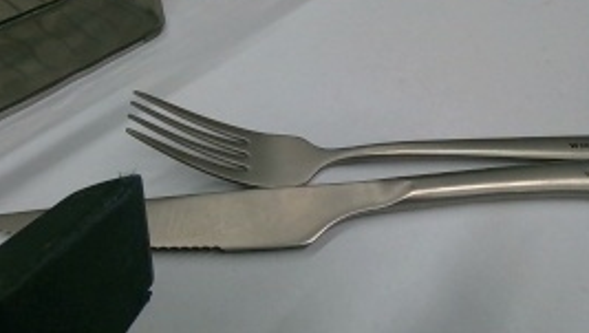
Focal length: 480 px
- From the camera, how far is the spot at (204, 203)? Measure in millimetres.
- 155 millimetres.
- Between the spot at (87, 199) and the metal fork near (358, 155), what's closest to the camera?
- The spot at (87, 199).
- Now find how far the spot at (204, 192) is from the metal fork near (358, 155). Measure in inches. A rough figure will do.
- 2 inches.
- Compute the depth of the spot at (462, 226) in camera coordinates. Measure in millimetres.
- 157 millimetres.
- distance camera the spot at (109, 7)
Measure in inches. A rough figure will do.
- 7 inches.
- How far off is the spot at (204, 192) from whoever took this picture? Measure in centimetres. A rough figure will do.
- 16 centimetres.
